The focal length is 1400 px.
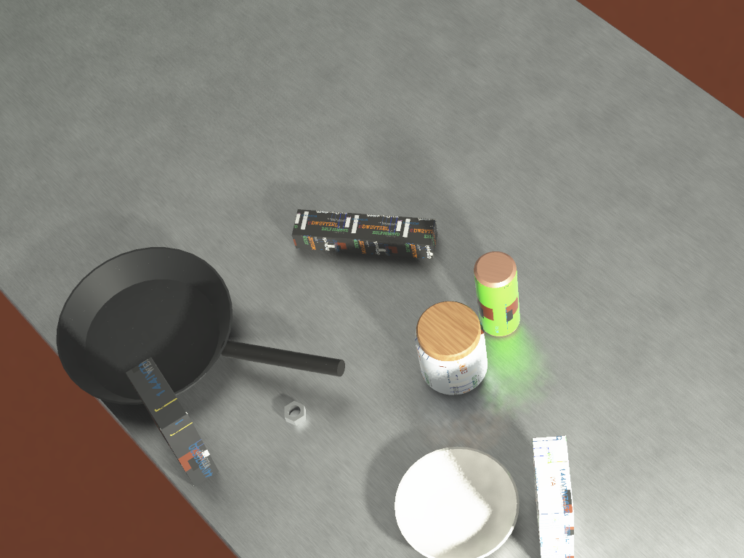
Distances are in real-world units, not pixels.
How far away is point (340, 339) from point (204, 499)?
277 mm

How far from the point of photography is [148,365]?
5.537 ft

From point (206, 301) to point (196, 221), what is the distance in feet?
0.452

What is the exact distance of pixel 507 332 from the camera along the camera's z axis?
6.009ft

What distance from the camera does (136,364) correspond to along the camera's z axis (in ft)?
6.181

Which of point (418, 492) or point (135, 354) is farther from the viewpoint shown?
point (135, 354)

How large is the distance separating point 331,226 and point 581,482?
1.607ft

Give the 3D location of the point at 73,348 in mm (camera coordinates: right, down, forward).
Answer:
(-401, 93, 1888)

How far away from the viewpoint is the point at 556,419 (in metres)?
1.771

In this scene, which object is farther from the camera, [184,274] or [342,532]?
[184,274]

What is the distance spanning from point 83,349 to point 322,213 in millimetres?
374

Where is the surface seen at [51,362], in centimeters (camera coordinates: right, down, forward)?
(-63.8, 16.7, 279.0)

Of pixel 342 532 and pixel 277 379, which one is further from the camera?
pixel 277 379

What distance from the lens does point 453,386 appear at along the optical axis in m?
1.779

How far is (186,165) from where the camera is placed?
205.2 cm

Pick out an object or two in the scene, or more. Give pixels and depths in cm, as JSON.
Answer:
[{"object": "nut", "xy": [293, 407], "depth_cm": 181.8}]

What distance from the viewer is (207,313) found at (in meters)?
1.912

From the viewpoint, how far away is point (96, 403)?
8.957 ft
